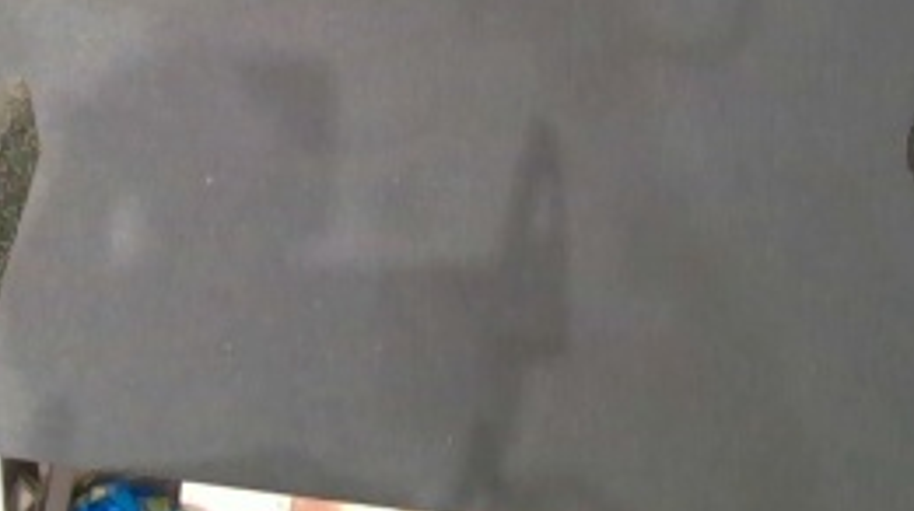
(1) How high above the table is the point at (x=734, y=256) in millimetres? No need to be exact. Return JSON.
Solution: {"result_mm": 0}
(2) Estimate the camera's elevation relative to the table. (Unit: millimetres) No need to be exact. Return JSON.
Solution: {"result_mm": 264}
